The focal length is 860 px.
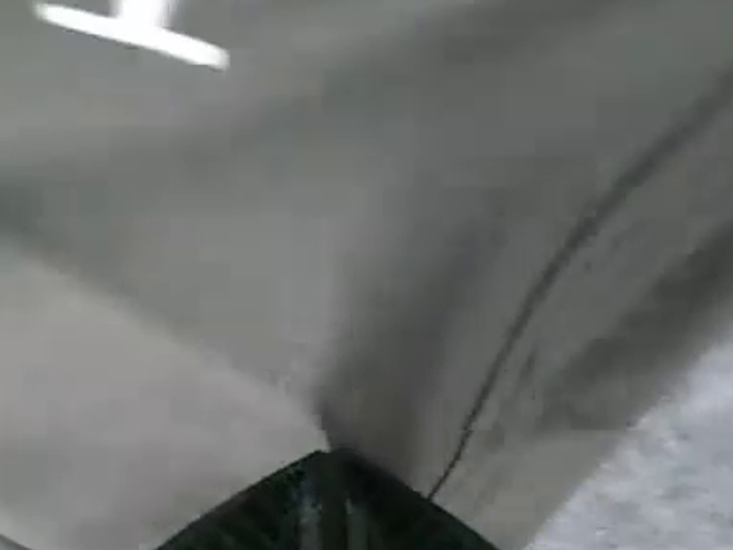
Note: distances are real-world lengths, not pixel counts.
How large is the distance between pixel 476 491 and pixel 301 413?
0.03 m

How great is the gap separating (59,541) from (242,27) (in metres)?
0.11

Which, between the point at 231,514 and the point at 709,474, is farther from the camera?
the point at 709,474

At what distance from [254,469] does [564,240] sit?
68mm

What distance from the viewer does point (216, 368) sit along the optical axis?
136 mm

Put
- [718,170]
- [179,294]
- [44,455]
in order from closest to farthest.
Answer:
[718,170], [179,294], [44,455]

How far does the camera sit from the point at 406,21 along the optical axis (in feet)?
0.34

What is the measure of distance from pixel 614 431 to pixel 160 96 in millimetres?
84

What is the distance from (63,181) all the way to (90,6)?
2.5cm

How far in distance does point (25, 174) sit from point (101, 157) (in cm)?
1.3

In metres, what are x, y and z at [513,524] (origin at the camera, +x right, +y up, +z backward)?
(0.026, -0.043, -0.146)

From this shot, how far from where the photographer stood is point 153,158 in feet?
0.39

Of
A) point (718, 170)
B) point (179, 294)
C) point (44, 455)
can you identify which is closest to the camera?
point (718, 170)

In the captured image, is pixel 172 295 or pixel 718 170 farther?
pixel 172 295

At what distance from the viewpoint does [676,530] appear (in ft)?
0.47

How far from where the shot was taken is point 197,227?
12.4 centimetres

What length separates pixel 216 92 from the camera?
113 millimetres

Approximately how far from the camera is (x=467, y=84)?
106 millimetres

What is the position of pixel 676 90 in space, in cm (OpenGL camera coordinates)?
(3.6, 2.2, -10.1)

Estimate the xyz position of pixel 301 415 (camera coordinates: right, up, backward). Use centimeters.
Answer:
(-1.1, -2.3, -13.8)

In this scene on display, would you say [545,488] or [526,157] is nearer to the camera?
[526,157]

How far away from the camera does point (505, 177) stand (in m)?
0.11

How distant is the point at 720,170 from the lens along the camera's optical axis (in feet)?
0.34
